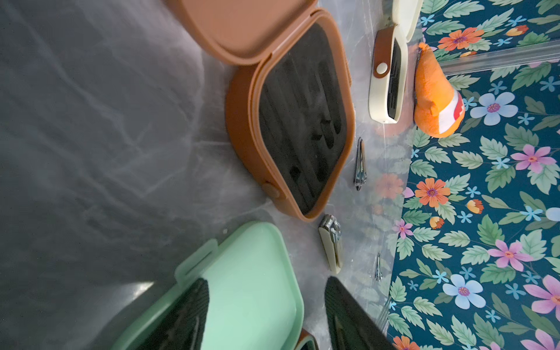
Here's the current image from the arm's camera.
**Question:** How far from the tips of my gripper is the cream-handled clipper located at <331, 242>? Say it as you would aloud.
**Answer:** One hundred twenty-three millimetres.

